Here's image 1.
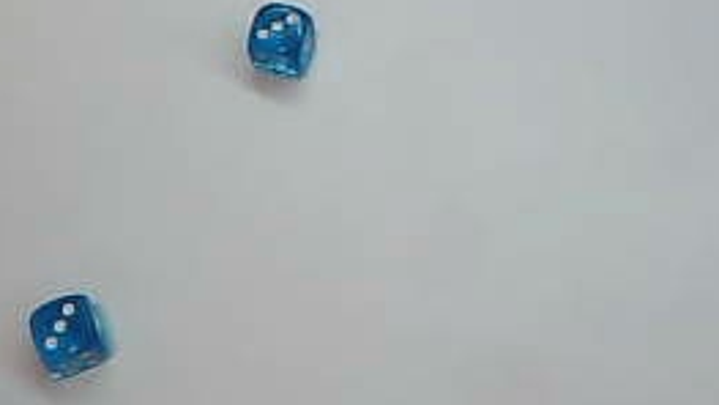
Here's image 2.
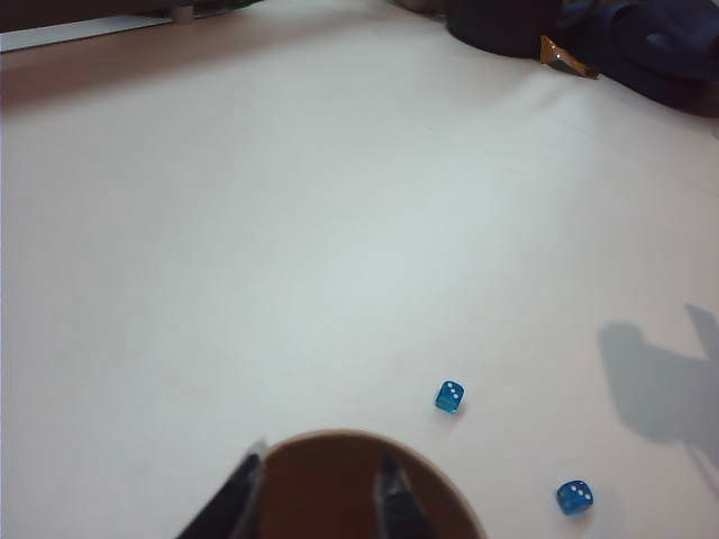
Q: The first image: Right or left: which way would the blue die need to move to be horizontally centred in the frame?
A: Right.
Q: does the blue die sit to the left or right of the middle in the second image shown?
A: Right.
